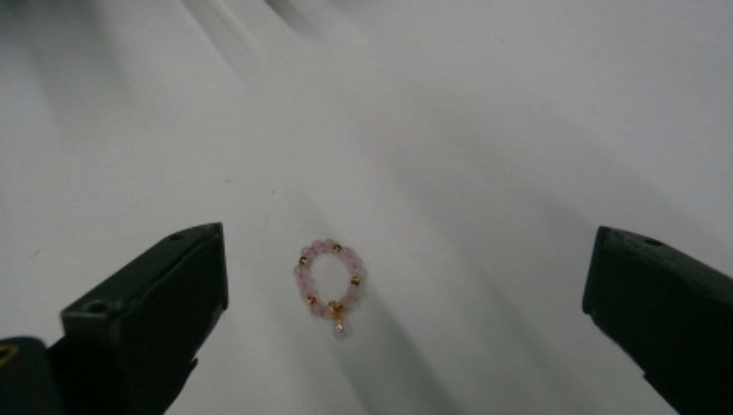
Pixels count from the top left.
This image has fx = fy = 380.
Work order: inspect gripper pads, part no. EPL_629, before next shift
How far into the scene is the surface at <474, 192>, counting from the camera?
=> around 0.145 meters
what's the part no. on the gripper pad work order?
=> The part number is EPL_629.
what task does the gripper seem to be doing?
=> probably reaching to pick up a beaded ring or bracelet
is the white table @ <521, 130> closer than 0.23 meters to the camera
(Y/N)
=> Y
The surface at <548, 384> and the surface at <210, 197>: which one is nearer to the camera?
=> the surface at <548, 384>
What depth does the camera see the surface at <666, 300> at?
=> around 0.069 meters
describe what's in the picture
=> A small loop of pink and gold beads with a little charm lies on a plain white surface, between two dark gripper fingers.
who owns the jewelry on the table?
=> can't tell from the photo
